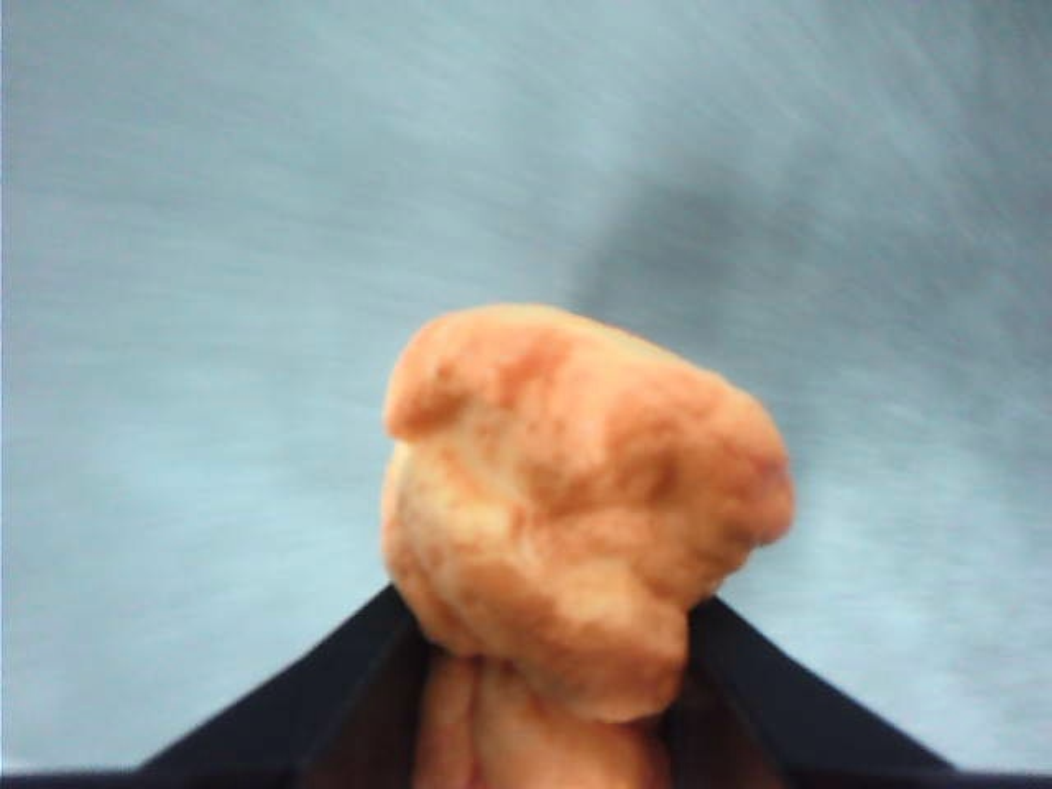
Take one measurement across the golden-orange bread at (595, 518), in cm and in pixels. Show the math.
Physical size ≈ 4.4 cm
Edges: (386, 409), (718, 583)
Size in pixels = √((718 - 386)² + (583 - 409)²) = 375 px
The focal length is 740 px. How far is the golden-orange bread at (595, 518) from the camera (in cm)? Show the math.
Depth = focal length · physical size / size in pixels = 740 · 4.4 / 375 = 8.7 cm
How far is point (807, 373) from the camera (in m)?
0.160
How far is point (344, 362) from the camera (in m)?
0.184
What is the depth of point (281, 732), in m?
0.072
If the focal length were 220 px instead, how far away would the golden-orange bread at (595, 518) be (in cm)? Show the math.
Depth = focal length · physical size / size in pixels = 220 · 4.4 / 375 = 2.6 cm
